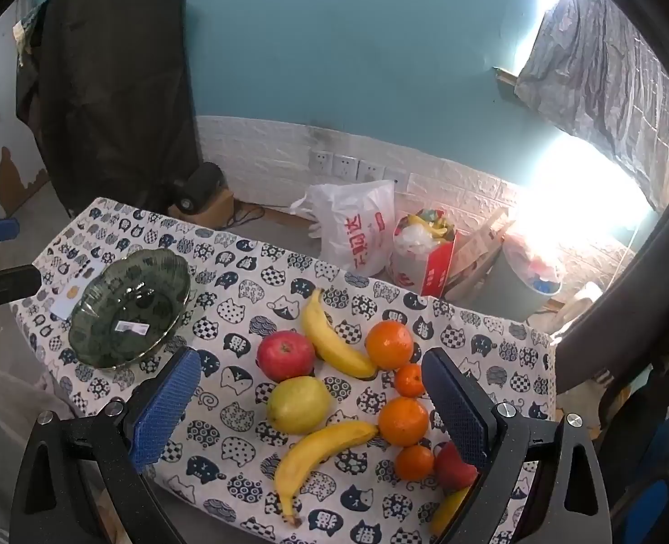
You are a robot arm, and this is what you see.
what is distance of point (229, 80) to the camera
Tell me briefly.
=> Close to 76.2 centimetres.
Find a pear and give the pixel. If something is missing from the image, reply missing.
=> (298, 410)
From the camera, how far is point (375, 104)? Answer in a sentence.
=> It's about 71.2 centimetres away.
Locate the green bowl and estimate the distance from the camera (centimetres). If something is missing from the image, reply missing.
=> (98, 344), 33.2 centimetres
